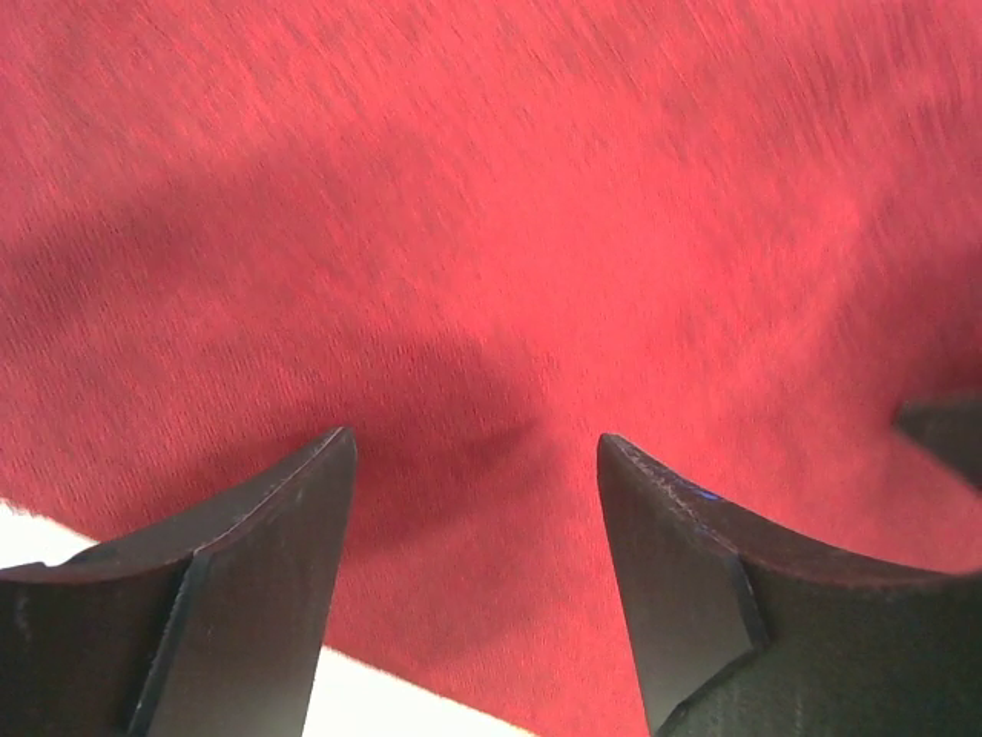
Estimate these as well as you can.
left/right shift for the red cloth near <485, 234> (cm; count right as positive) ... +0.3
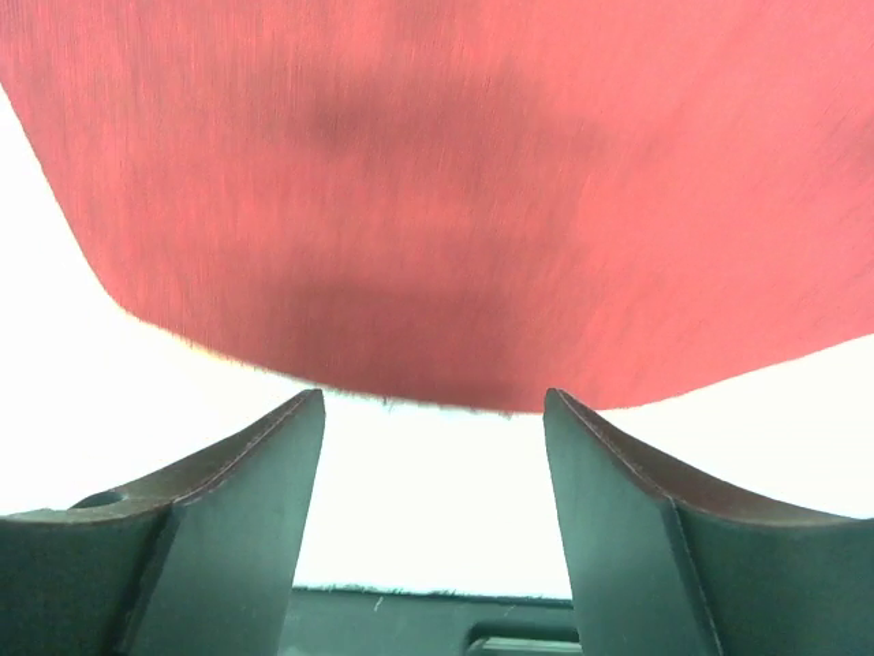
left/right shift for the red cloth near <484, 204> (cm; positive means right) ... +1.6
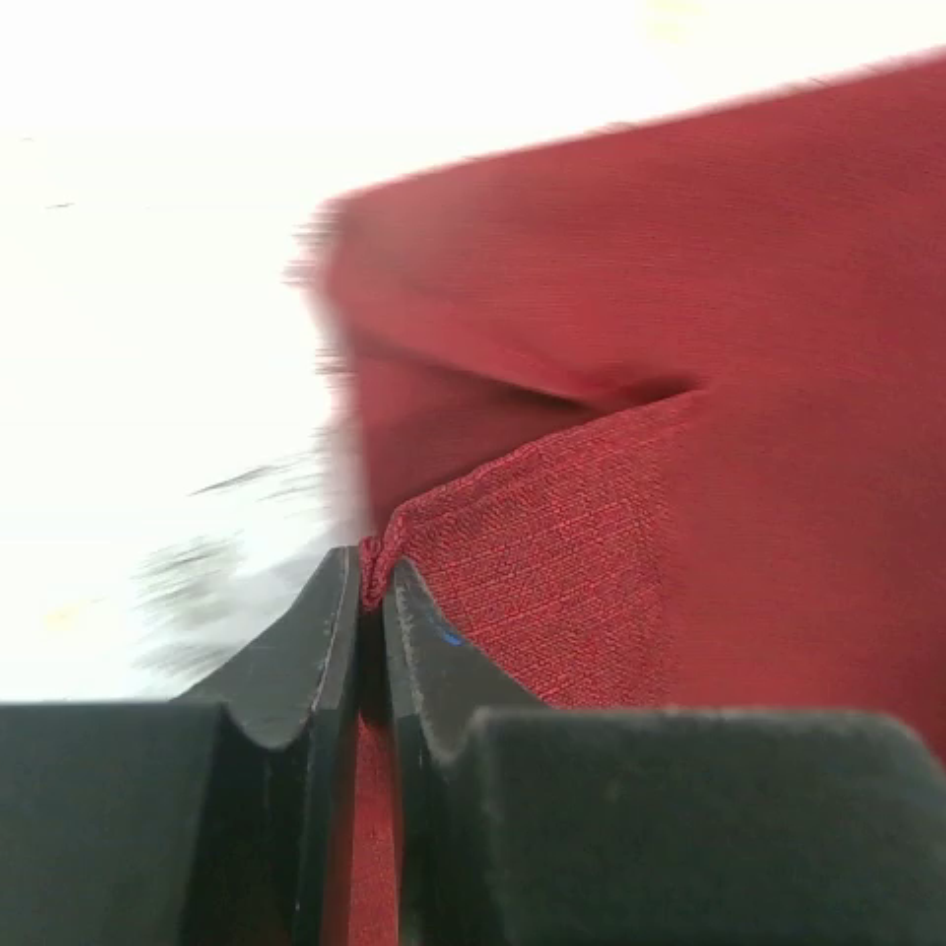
left/right shift for the red cloth near <738, 324> (cm; count right as positive) ... +9.7
